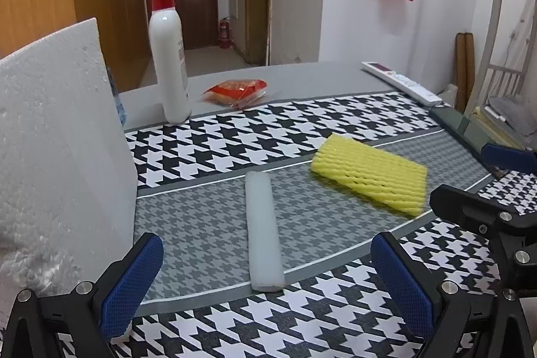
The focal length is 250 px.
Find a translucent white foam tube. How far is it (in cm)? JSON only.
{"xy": [265, 257], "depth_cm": 16.0}
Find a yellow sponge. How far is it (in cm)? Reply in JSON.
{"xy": [394, 181], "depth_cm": 20.6}
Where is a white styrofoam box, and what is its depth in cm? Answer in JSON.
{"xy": [59, 166], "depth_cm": 8.7}
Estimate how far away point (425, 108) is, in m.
0.358
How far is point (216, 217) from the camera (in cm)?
19.8
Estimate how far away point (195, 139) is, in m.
0.282
